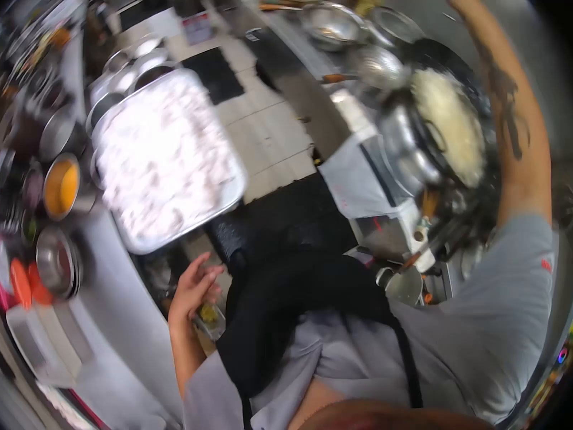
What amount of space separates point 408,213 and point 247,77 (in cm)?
134.2

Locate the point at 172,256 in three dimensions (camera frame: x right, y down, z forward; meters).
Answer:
(-0.546, 0.198, 0.946)

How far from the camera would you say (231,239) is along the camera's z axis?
141.1 centimetres

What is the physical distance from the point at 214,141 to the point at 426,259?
2.653 feet

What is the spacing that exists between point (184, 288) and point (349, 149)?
709 millimetres

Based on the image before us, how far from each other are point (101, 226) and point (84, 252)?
10.8 centimetres

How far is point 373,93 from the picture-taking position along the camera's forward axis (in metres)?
0.769

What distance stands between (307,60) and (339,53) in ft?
0.616

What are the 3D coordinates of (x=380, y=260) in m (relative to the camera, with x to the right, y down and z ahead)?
(0.598, 0.283, 1.285)

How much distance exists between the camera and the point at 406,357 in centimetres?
15.9

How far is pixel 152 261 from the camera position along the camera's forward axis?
83.2cm

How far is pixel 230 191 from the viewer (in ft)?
1.714

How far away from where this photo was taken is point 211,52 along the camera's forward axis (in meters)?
1.380

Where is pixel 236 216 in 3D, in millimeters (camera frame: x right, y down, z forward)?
(-324, 11, 1408)

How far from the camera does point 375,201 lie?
81.0 centimetres

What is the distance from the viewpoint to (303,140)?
1.354 m

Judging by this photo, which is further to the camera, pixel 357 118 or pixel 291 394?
pixel 357 118

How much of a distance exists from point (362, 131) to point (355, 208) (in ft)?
1.225

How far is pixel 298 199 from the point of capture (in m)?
1.429
